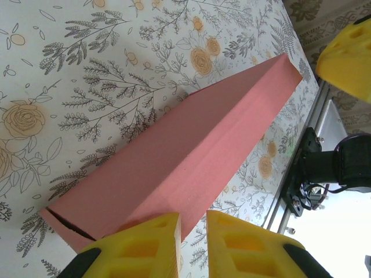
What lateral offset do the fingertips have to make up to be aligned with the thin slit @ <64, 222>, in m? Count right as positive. -0.075
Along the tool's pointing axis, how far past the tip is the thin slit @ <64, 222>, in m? 0.028
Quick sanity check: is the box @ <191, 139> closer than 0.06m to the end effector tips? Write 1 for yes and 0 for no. 1
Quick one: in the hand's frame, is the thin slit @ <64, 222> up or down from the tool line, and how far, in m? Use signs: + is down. +0.030
